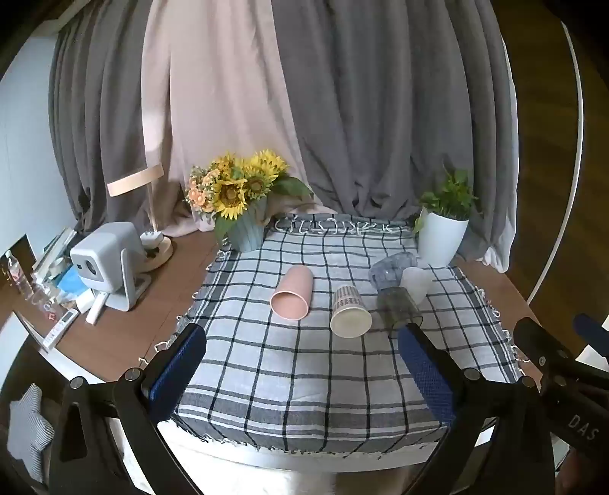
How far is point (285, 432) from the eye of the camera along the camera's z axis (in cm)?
26.7

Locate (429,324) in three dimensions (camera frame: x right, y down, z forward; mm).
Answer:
(268, 138, 423)

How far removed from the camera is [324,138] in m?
0.598

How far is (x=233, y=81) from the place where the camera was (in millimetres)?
507

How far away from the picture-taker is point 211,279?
22.04 inches

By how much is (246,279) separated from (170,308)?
0.668 feet

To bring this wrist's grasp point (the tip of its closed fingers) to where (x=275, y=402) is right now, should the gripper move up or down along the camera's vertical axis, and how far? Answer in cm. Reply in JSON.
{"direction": "down", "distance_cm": 18.6}

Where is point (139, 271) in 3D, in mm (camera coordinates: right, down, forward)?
(-479, 39, 569)

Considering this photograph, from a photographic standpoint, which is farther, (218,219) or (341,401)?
(218,219)

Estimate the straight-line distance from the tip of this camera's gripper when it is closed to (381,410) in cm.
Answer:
27.9

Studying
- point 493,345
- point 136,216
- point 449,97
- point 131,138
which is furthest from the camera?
point 136,216

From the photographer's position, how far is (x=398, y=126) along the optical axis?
51.3 cm

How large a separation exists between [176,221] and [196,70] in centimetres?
54.9

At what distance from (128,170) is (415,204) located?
1.046m

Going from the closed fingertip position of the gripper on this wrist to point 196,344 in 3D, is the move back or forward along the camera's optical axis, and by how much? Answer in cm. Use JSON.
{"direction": "back", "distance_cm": 4.0}

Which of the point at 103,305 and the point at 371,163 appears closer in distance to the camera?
the point at 103,305

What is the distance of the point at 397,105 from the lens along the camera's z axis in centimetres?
48.3

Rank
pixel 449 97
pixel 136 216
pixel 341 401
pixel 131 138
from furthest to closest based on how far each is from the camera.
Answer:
1. pixel 136 216
2. pixel 131 138
3. pixel 449 97
4. pixel 341 401

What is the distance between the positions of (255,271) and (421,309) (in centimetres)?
41.0

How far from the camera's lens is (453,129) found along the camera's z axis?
1.561 ft

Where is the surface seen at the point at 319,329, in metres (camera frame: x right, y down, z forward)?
(0.033, 0.136, 0.432)

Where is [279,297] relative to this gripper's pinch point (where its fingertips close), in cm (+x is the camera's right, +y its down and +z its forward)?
(-4.4, 4.1, 31.8)

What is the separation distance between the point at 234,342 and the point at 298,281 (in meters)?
0.172

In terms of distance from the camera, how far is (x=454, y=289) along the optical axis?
19.82 inches

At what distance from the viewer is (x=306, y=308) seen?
0.441 m

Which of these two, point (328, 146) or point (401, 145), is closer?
point (401, 145)

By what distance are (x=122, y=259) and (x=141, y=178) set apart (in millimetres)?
216
